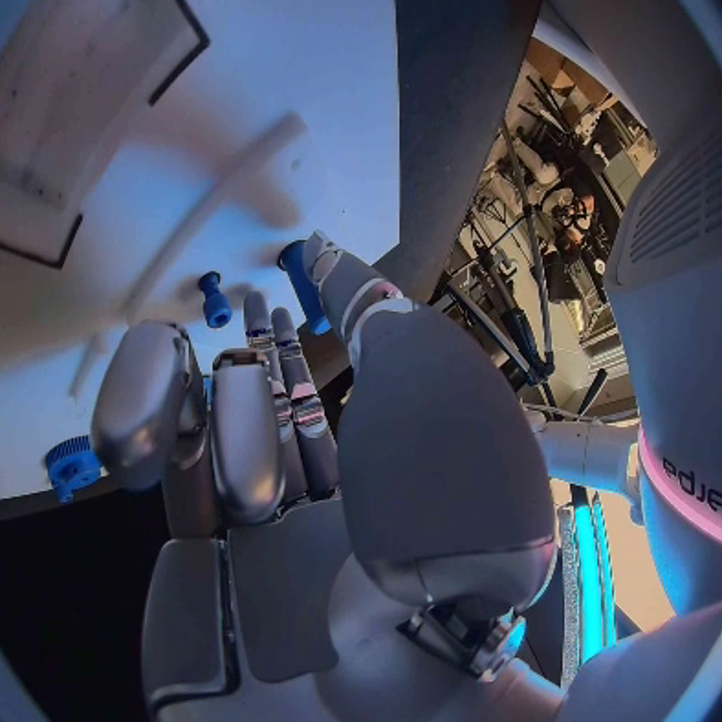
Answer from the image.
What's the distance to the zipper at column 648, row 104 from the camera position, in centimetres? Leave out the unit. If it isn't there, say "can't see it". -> can't see it
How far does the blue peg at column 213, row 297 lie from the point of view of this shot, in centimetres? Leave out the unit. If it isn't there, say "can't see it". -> 10.6
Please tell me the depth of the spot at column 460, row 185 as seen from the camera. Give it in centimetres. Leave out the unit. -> 21.7
